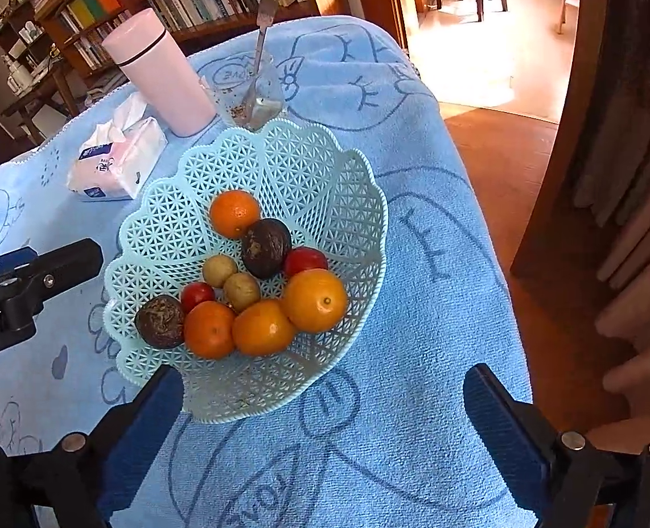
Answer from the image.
Question: Which lies at the greater depth: the surface at [507, 458] or the surface at [227, 42]? Reply in plain English.
Answer: The surface at [227, 42].

Question: Q: distance between the surface at [190, 71] and the surface at [453, 481]? Round it. Reply in plain English.
Answer: My estimate is 43 centimeters.

Question: How much distance lies between the surface at [430, 148] and the surface at [227, 42], point to point? Round it. Reply in plain English.
Answer: Estimated: 37 centimeters.

Question: I need the depth offset of the surface at [430, 148] relative to the surface at [453, 481], please. Round it. Reply in plain English.
Answer: Approximately 10 centimeters.

